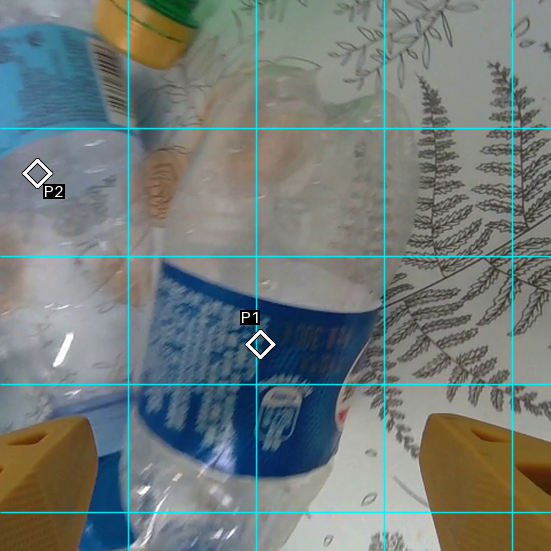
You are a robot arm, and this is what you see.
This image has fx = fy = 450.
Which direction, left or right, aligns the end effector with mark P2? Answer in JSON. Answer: {"result": "left"}
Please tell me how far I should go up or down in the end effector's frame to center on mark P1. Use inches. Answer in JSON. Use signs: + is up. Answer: {"up_in": 0.7}
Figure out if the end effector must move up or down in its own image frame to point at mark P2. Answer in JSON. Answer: {"result": "up"}
